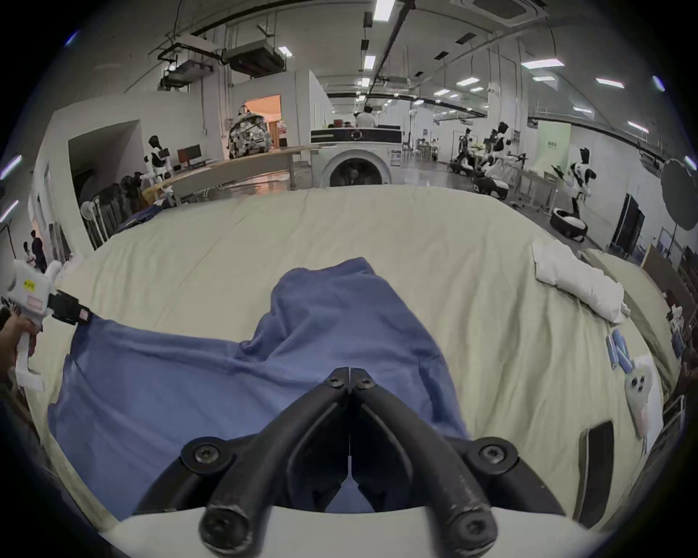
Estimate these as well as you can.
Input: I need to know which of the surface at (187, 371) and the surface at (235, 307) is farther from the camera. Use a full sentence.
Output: Ranking the surface at (187, 371) and the surface at (235, 307) by depth, the farther comes out as the surface at (235, 307).
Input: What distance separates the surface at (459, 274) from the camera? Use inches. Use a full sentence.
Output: The photo places the surface at (459, 274) at a depth of 12.4in.
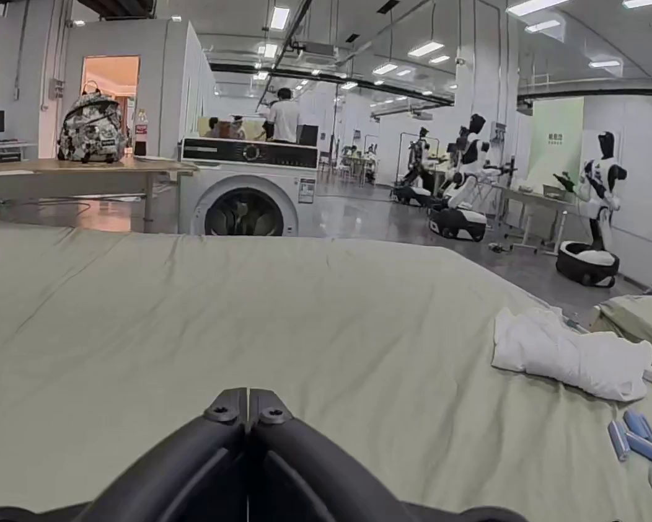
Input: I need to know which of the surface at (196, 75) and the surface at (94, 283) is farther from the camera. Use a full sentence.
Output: Ranking the surface at (196, 75) and the surface at (94, 283) by depth, the farther comes out as the surface at (196, 75).
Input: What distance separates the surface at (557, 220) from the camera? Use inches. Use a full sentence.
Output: The photo places the surface at (557, 220) at a depth of 184.1in.
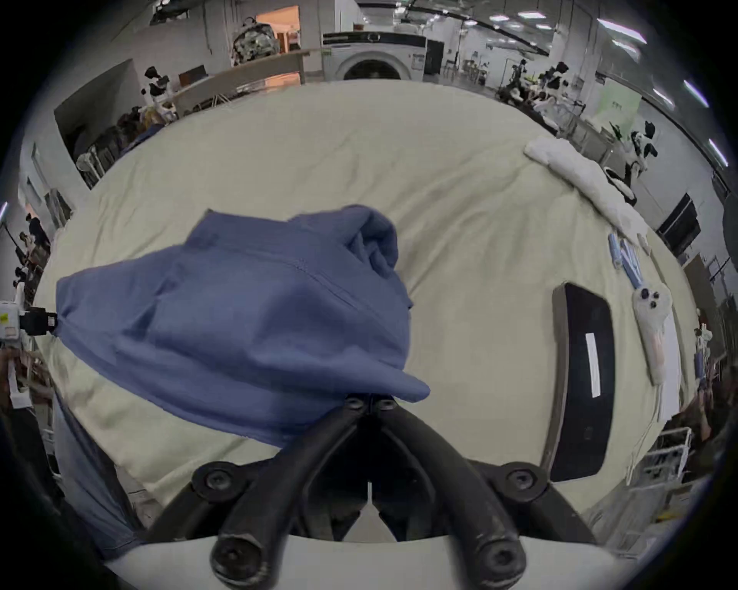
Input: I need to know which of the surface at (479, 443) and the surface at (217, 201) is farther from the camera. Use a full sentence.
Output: Ranking the surface at (479, 443) and the surface at (217, 201) by depth, the farther comes out as the surface at (217, 201).
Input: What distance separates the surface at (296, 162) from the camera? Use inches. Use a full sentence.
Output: The photo places the surface at (296, 162) at a depth of 9.0in.
